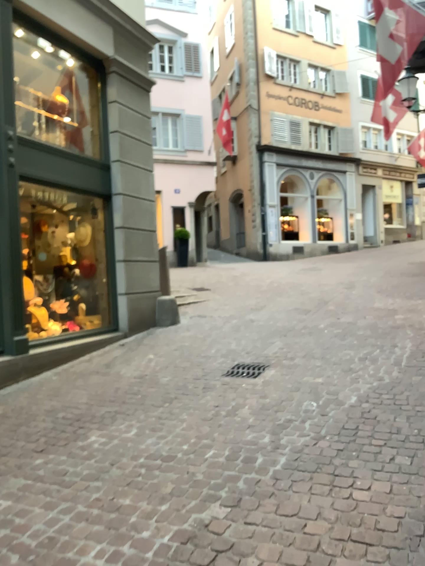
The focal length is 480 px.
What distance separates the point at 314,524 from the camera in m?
2.11

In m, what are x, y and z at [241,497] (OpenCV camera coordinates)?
(0.15, 1.10, 2.38)

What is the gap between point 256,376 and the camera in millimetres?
4445

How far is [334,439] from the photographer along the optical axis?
9.70ft

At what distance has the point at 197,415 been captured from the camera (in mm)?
3592

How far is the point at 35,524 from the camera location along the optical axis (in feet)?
7.63

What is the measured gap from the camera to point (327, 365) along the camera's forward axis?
4.57 metres

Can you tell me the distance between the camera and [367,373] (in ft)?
13.8

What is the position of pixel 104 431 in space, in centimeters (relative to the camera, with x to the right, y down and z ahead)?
(-77, 111, 343)

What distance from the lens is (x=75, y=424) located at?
142 inches

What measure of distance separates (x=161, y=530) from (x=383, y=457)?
50.7 inches

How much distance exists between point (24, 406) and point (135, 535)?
2.30 m

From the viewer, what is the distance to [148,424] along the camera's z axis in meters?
3.49

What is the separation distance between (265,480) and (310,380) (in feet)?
5.72

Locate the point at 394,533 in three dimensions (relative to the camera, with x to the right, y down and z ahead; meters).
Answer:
(0.77, 1.08, 2.01)
